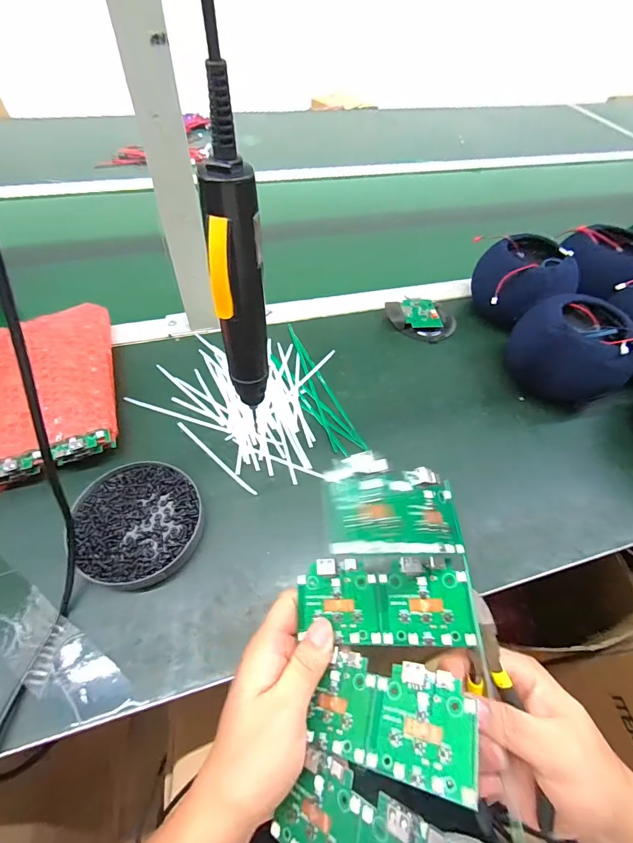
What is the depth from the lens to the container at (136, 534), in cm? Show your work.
Edges: (73, 523), (203, 523)
Actual span across the view ≈ 11.9 cm
Apparent span = 203 - 73 = 130 px
Focal length ≈ 390 px
Distance from the camera = focal length × actual span / apparent span = 390 × 11.9 / 130 = 35.7 cm
